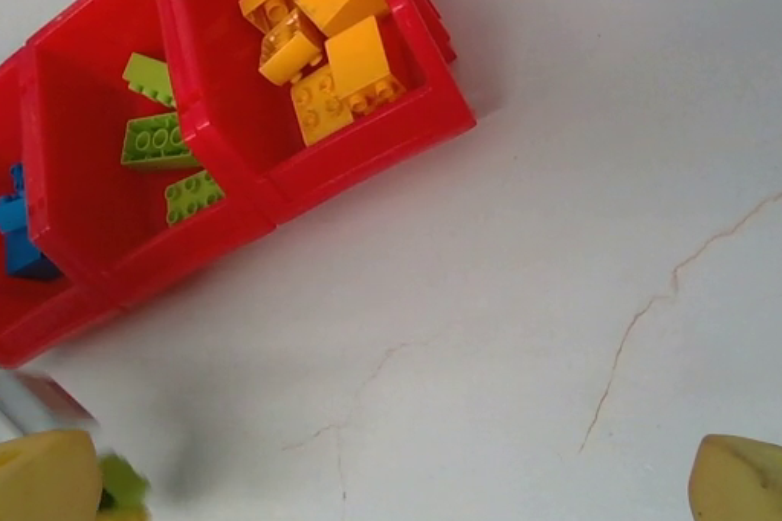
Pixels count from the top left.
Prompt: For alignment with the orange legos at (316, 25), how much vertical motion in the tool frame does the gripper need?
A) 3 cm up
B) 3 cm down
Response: A

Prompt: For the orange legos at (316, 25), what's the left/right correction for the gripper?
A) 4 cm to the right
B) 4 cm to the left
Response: B

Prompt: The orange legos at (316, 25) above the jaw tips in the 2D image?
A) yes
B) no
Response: A

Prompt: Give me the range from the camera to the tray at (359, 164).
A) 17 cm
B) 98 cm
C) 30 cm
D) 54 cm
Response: C

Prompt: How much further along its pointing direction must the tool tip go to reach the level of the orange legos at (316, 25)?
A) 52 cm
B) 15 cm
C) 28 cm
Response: C

